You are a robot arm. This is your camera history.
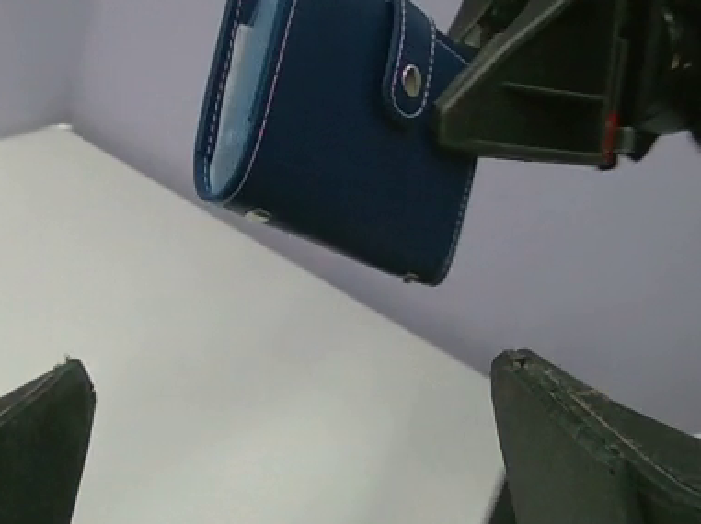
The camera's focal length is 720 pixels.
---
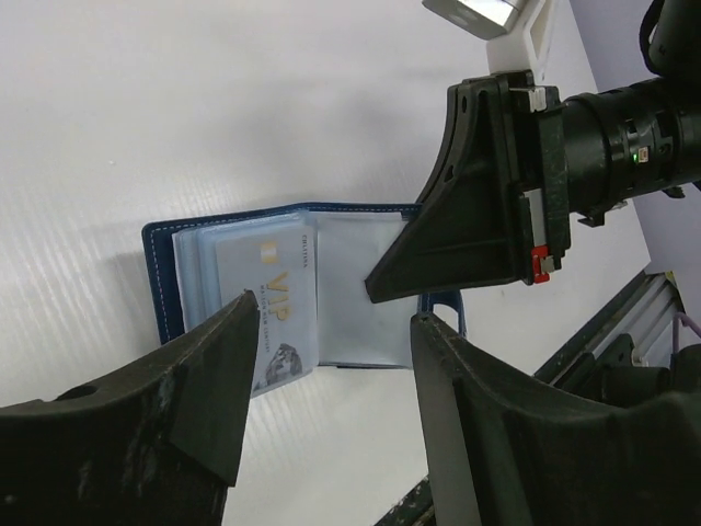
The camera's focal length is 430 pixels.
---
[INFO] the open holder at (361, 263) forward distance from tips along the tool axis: 7.3 centimeters
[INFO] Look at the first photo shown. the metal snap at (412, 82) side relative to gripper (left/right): Right
